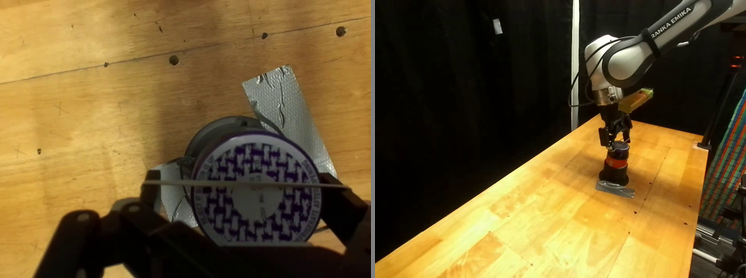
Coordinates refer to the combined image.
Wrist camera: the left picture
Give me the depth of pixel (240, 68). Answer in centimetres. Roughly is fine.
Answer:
Pixel (240, 68) has a depth from the camera of 28 centimetres.
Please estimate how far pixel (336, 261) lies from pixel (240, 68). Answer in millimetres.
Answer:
distance from pixel (336, 261) to pixel (240, 68) is roughly 222 millimetres
